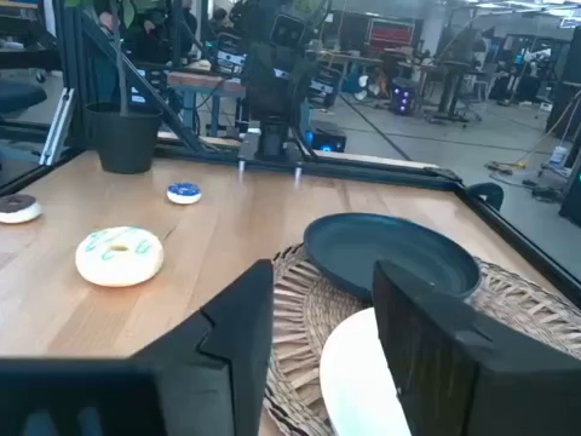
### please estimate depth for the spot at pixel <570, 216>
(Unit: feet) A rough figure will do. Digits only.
9

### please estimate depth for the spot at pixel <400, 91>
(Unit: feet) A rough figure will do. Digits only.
13

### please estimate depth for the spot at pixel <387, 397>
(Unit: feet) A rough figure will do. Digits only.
1

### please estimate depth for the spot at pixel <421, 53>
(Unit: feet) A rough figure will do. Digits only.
13

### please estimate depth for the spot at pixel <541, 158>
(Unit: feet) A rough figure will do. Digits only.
12

